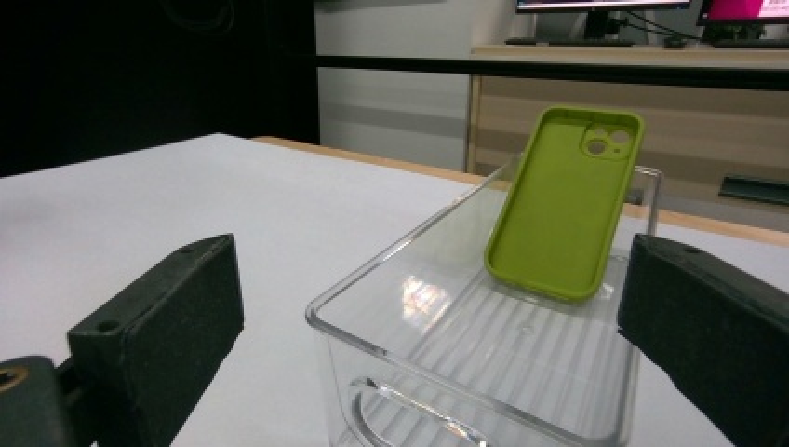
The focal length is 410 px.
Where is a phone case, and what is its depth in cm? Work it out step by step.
Location: (551, 237)
Edges: (514, 183), (618, 212)
Size in pixels = √((618 − 514)² + (212 − 183)²) = 108 px
Real size ≈ 7.3 cm
Depth = focal length × real size ÷ size in pixels = 410 × 7.3 ÷ 108 = 27.7 cm
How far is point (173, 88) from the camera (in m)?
1.319
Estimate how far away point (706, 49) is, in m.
1.125
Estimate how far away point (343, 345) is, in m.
0.127
